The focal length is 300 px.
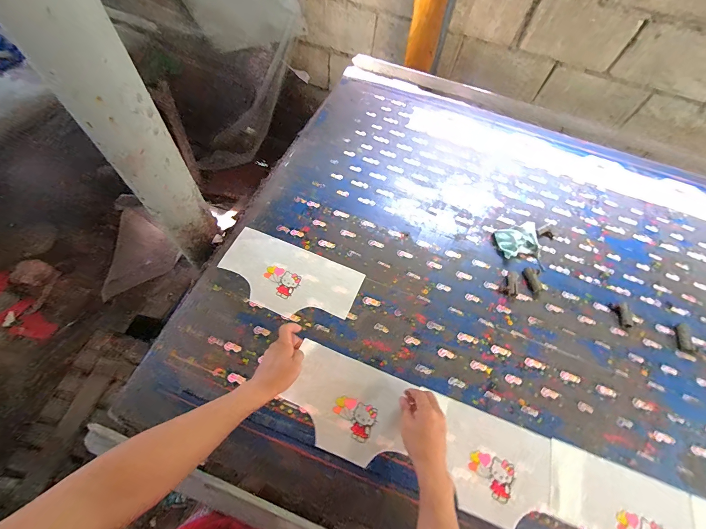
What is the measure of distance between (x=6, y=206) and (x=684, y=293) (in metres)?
2.11

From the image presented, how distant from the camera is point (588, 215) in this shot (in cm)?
87.1

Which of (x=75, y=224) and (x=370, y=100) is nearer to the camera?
(x=370, y=100)

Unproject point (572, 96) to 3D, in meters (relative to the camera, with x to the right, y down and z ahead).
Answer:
(0.952, -0.729, 1.315)

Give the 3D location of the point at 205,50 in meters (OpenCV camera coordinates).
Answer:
(-0.842, -1.225, 1.737)

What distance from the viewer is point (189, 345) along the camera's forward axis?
0.62 metres

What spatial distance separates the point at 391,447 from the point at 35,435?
63.12 inches

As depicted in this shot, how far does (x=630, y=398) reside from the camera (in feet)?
2.08

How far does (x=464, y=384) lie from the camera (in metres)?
0.62

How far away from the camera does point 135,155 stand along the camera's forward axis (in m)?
0.51

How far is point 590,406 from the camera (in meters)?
0.62

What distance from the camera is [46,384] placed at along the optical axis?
130.4 centimetres

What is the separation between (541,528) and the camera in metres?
0.53

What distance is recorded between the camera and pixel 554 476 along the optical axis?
56.3 cm

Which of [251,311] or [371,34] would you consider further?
[371,34]

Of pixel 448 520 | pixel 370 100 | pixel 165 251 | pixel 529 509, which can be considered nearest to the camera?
pixel 448 520

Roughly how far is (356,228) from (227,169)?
1588 millimetres

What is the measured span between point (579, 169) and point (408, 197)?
575mm

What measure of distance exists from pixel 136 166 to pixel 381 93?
831 millimetres

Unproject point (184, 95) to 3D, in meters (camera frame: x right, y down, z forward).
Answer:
(-0.911, -0.919, 1.644)

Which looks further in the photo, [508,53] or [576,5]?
[508,53]

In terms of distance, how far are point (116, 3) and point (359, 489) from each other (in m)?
2.38

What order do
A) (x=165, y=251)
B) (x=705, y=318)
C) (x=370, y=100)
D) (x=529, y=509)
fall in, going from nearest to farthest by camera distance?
(x=529, y=509), (x=705, y=318), (x=370, y=100), (x=165, y=251)
